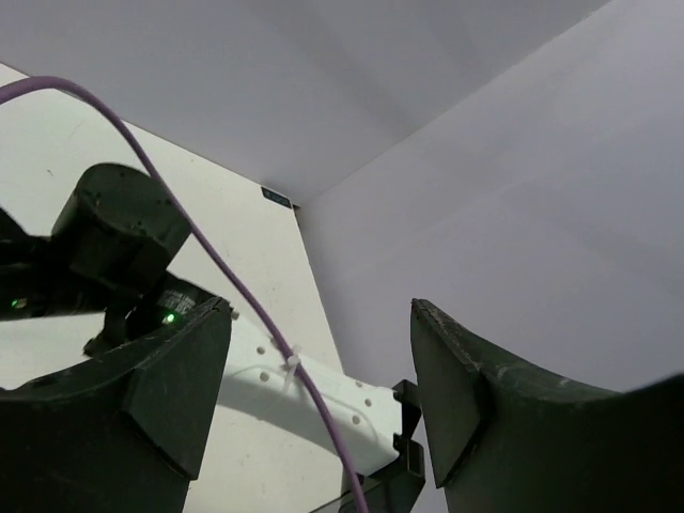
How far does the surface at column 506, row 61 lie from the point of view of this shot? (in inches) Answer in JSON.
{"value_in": 34.7}

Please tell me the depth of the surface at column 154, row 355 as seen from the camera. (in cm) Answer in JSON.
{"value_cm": 9.1}

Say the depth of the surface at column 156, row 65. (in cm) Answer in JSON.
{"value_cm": 67.0}

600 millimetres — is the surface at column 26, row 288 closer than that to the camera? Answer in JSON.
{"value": true}

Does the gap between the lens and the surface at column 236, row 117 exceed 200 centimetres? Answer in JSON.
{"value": false}

